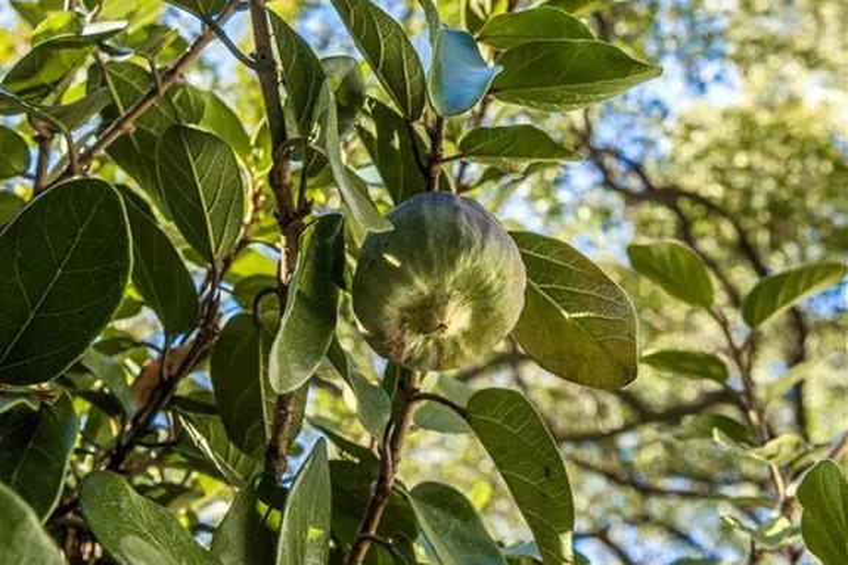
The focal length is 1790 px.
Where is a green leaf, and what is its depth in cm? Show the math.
Location: (310, 307)
Opposite edges: (285, 393), (334, 214)
Span in the image = √((334 - 285)² + (393 - 214)²) = 186 px
Physical span ≈ 6.1 cm
Depth = focal length × physical span / span in the image = 1790 × 6.1 / 186 = 58.7 cm
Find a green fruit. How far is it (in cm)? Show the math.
Location: (438, 283)
Opposite edges: (397, 362), (480, 205)
Span in the image = √((480 - 397)² + (362 - 205)²) = 178 px
Physical span ≈ 6.0 cm
Depth = focal length × physical span / span in the image = 1790 × 6.0 / 178 = 60.3 cm
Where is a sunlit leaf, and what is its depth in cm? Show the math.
Location: (567, 74)
Opposite edges: (494, 80), (661, 70)
Span in the image = √((661 - 494)² + (80 - 70)²) = 167 px
Physical span ≈ 6.3 cm
Depth = focal length × physical span / span in the image = 1790 × 6.3 / 167 = 67.5 cm
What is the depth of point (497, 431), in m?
0.698
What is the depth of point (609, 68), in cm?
66.4
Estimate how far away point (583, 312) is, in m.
0.683
